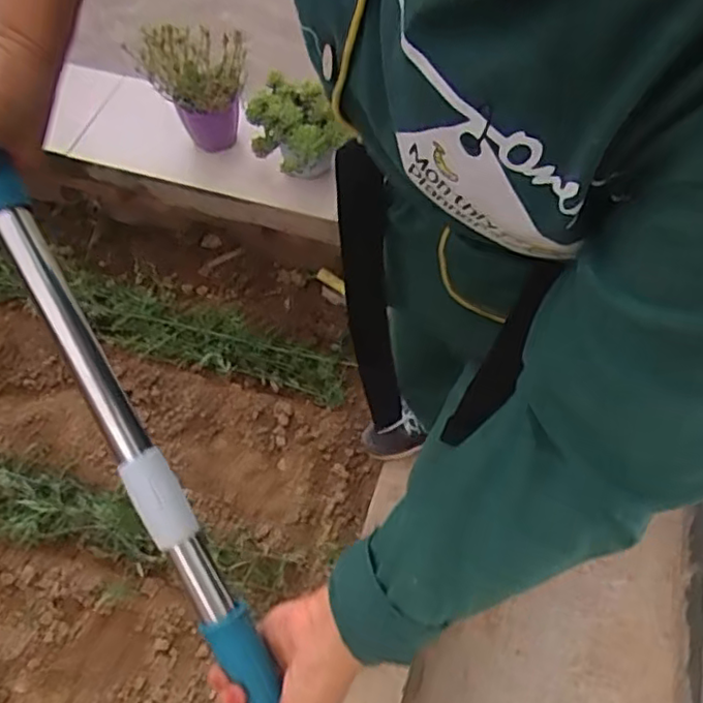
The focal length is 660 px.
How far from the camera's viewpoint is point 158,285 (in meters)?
1.560

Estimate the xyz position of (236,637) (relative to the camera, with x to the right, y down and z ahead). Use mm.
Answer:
(-73, 180, 416)

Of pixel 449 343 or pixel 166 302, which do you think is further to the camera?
pixel 166 302

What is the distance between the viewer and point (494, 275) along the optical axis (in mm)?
420

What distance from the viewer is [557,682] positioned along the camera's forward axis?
3.876ft

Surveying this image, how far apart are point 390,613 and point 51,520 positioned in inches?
42.46

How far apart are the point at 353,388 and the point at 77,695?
29.98 inches

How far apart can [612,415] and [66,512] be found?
1.233 meters

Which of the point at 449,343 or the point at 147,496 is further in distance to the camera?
the point at 449,343

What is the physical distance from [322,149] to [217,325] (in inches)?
19.39

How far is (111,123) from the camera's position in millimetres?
1482

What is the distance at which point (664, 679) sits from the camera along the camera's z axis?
3.915 ft

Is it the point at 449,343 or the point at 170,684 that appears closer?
the point at 449,343

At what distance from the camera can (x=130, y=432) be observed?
0.415 meters

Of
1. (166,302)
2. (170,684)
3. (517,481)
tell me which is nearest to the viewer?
(517,481)

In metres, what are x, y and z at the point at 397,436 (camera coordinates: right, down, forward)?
(0.086, 0.160, 1.235)

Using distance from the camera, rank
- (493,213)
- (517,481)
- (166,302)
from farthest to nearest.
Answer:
(166,302)
(517,481)
(493,213)

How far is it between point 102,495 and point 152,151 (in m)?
0.818

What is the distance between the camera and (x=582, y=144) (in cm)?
19.3

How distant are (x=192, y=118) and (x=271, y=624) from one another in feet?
3.655

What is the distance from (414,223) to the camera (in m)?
0.444

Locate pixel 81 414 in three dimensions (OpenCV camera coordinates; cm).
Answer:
(-58.2, 13.5, 142.0)

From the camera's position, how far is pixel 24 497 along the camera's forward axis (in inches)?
50.45
